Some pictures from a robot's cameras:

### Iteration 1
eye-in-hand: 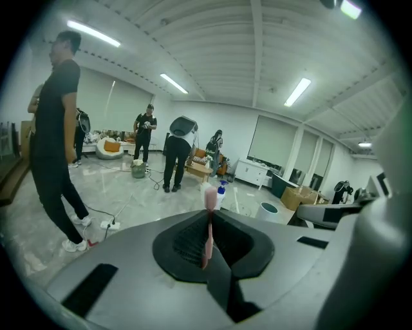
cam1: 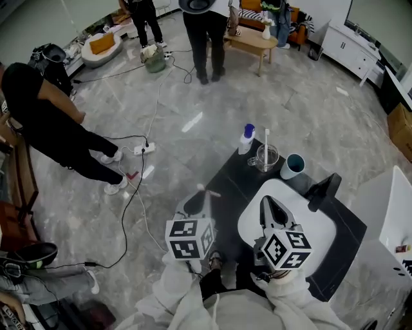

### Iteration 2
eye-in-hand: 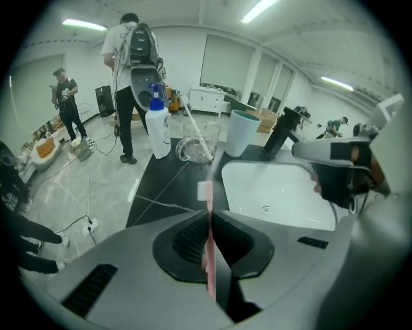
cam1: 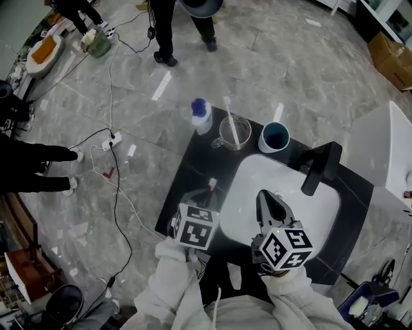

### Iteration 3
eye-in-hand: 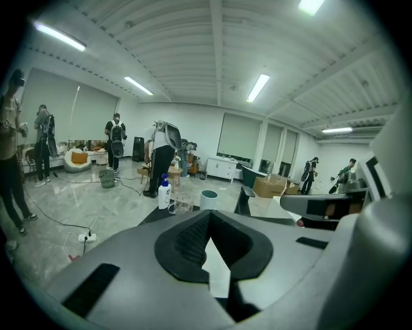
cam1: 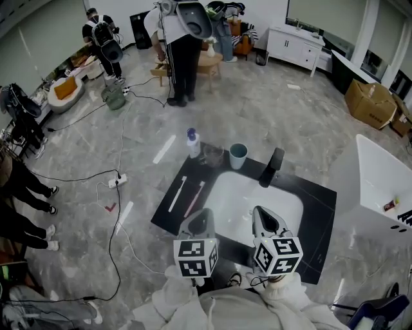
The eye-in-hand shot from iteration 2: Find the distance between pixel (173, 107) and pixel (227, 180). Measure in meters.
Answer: 2.83 metres.
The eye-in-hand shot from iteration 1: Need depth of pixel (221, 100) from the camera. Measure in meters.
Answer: 3.32 metres.
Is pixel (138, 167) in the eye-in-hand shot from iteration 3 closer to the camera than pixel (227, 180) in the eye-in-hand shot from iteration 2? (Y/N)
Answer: N.
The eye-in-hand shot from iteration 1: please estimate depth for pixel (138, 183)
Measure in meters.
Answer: 1.66 metres.
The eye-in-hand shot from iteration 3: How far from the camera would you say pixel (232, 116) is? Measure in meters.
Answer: 3.56 metres.
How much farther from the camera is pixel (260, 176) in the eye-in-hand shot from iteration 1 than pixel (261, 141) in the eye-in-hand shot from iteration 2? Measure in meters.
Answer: 0.71 metres.
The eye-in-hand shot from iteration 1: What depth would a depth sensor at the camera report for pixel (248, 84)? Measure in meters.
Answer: 2.09 metres.
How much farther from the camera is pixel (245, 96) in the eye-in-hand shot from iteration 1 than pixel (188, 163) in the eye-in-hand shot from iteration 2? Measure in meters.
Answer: 2.51 metres.
